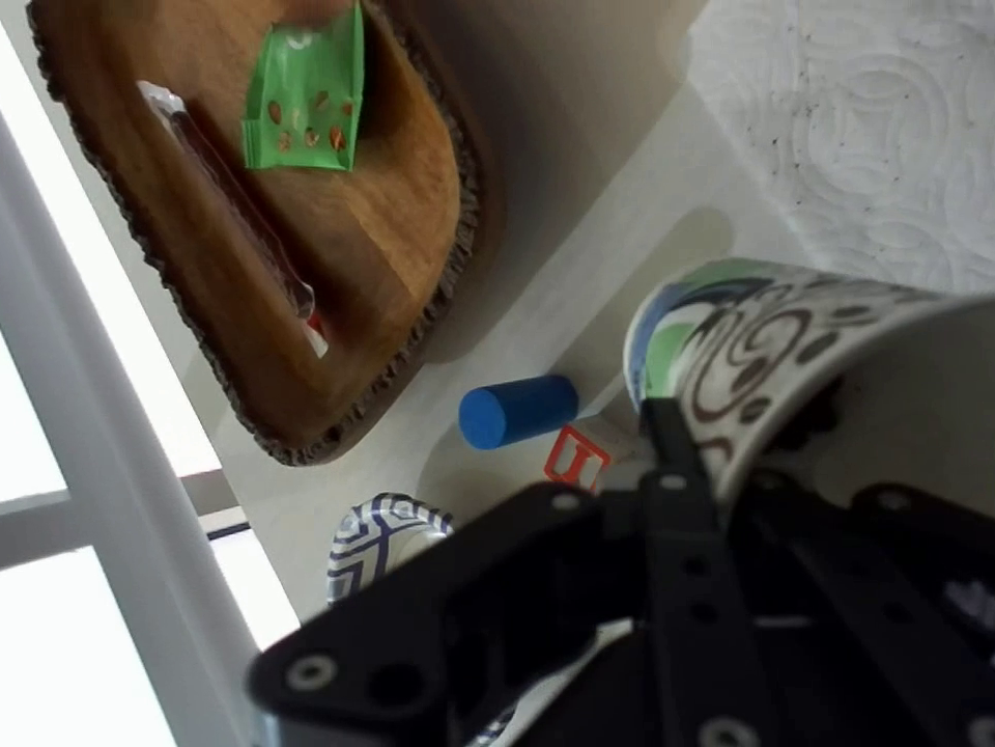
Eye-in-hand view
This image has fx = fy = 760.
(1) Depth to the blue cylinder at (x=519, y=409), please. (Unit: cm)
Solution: 35.2 cm.
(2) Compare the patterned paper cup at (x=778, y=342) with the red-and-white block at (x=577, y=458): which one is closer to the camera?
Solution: The patterned paper cup.
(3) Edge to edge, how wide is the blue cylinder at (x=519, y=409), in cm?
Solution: 2.8 cm.
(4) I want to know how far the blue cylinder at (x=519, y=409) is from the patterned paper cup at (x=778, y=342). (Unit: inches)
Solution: 8.7 in.
